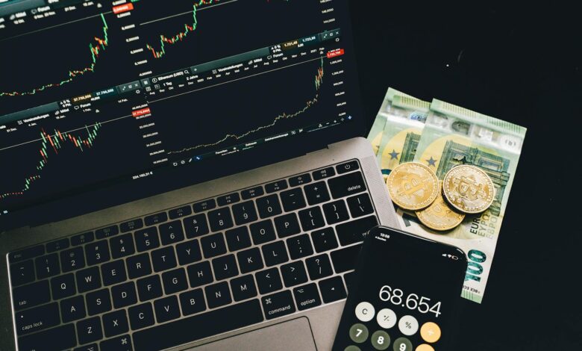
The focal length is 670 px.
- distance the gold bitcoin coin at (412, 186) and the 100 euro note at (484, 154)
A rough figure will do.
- ~6 centimeters
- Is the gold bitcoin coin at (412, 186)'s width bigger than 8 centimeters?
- nope
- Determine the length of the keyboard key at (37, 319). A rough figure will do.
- Roughly 3 centimeters at its longest.
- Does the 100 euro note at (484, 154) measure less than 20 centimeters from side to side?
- yep
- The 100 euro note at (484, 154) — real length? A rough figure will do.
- 15 centimeters end to end.
